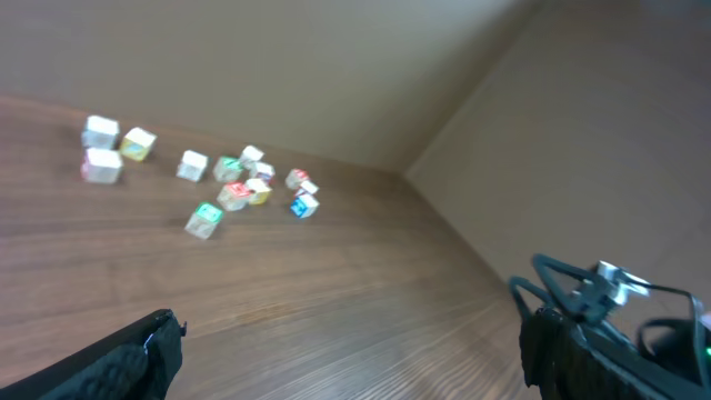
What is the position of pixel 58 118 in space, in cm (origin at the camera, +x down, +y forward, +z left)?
(-10.9, 46.6, 39.0)

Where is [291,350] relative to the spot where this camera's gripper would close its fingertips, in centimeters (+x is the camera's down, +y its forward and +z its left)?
(13.7, 31.6, 7.3)

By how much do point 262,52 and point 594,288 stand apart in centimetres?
60.2

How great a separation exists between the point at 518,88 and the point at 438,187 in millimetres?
375

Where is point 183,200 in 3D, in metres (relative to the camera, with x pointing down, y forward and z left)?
(-0.001, 0.492, 0.236)

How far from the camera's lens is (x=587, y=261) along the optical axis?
0.928 meters

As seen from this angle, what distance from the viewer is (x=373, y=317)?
21.60 inches

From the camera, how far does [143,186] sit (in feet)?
1.530

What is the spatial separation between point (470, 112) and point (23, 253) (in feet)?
3.583

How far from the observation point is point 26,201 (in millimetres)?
355

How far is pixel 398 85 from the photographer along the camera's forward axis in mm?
890

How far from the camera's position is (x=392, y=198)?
100.6 centimetres

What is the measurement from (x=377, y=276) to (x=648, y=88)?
0.819 m

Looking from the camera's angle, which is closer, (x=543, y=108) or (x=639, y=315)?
(x=639, y=315)

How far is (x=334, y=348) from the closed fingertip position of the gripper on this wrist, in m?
0.391

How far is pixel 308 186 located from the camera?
2.233 ft

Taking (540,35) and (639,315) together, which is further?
(540,35)

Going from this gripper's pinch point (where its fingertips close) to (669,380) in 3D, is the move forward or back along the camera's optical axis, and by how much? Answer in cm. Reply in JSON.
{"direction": "back", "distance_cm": 3.6}

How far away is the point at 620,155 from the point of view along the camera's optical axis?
0.895 m

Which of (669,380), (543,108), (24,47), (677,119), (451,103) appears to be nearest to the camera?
(669,380)

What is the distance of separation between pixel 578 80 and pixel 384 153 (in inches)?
21.86

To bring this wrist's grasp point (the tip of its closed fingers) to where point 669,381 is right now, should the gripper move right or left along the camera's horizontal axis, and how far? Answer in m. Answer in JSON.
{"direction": "right", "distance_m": 0.053}

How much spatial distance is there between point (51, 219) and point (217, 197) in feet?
0.689

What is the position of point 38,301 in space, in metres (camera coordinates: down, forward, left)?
(0.083, 0.296, 0.264)

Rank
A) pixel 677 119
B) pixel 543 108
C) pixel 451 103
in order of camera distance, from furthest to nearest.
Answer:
pixel 451 103 > pixel 543 108 > pixel 677 119

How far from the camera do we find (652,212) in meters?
0.853

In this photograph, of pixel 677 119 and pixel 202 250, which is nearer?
pixel 202 250
